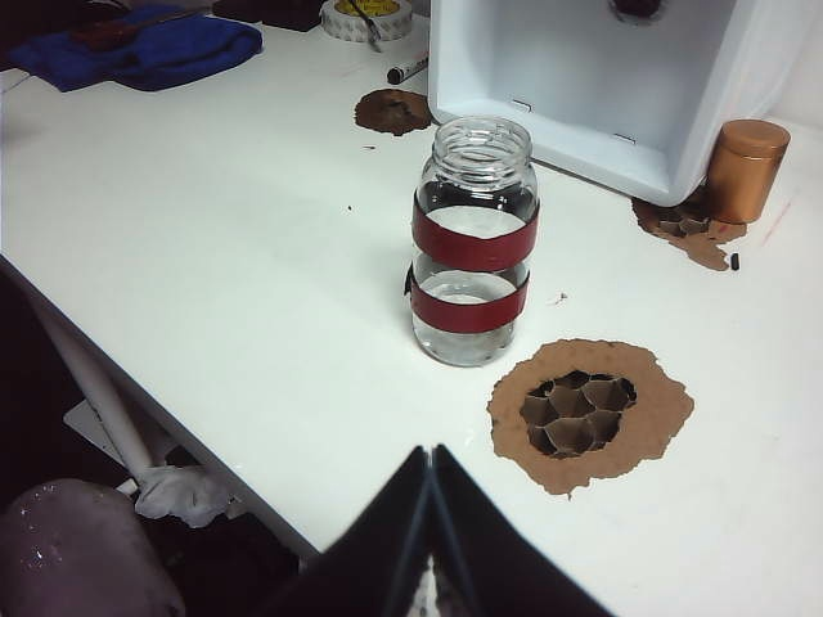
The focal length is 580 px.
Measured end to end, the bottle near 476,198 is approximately 0.135 metres.
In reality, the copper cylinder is 0.046 metres wide.
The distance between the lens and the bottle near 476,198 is 0.269 metres.
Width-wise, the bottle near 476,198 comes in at 0.058 metres.
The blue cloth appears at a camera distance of 0.624 metres.
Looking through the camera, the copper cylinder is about 0.417 metres away.
